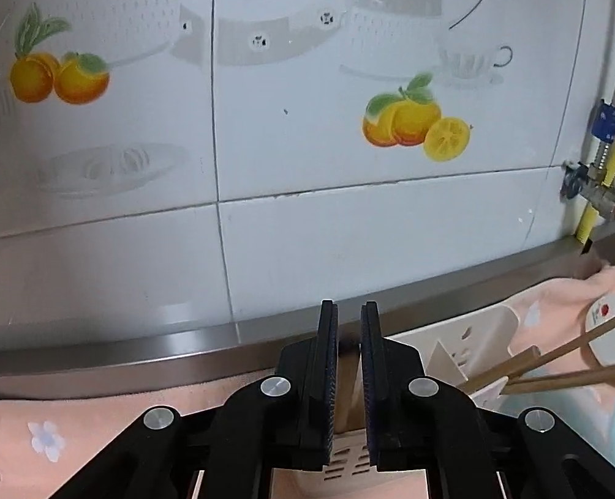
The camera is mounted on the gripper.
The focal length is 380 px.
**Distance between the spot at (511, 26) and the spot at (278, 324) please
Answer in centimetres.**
~30.9cm

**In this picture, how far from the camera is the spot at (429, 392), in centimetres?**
~7.8cm

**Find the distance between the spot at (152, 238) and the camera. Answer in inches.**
~9.5in

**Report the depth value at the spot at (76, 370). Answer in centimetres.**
~24.9cm

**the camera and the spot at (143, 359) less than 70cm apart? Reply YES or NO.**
YES

